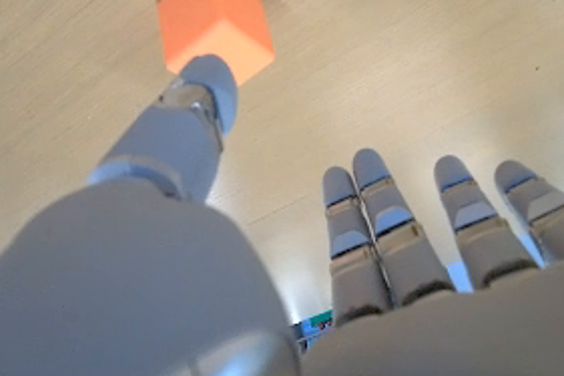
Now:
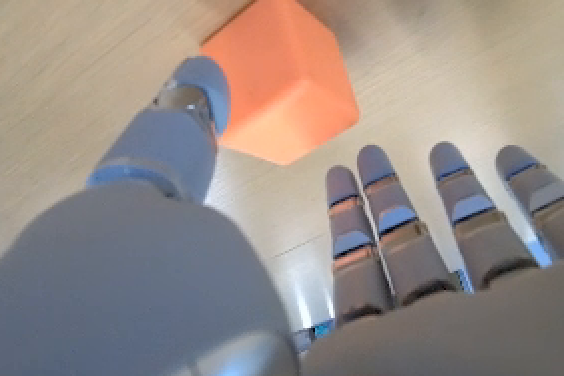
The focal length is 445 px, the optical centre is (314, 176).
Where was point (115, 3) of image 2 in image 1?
out of view
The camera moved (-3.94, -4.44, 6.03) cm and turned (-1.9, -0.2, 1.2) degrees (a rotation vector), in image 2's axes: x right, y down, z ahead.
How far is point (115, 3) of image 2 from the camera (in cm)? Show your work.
In image 1: out of view, so can't triangulate
Estimated depth ≈ 14.9 cm
